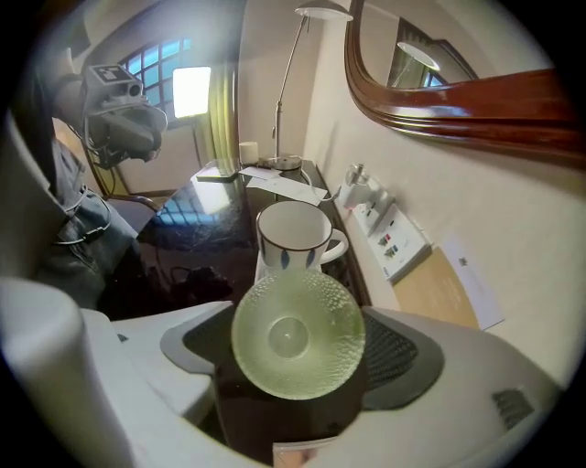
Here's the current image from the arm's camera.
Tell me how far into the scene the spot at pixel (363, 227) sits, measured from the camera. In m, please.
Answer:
around 0.265 m
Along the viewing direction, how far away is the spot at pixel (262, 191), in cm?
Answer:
around 42.5 cm
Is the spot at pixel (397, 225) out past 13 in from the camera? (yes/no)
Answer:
no
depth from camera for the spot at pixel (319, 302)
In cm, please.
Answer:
around 7.9 cm
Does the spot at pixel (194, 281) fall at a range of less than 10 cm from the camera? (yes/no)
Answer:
no
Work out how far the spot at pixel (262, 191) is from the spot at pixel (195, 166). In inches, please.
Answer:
around 53.4 in
